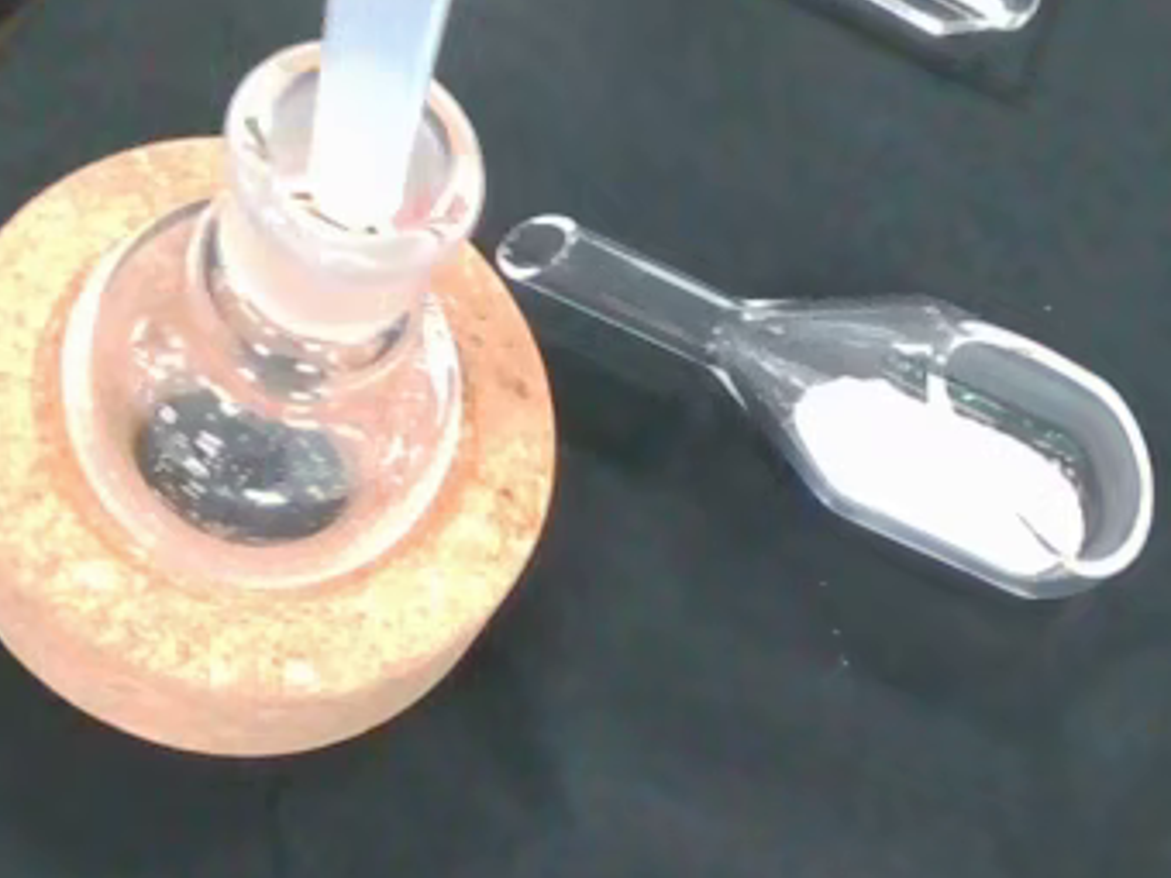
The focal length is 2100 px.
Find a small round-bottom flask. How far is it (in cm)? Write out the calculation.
Position in the image: (263, 352)
Edges: (82, 299), (449, 332)
Size in the image = √((449 - 82)² + (332 - 299)²) = 368 px
Physical size ≈ 4.6 cm
Depth = focal length · physical size / size in the image = 2100 · 4.6 / 368 = 26.2 cm
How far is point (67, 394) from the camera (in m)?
0.263
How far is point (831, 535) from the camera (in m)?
0.326
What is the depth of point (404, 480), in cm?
27.0
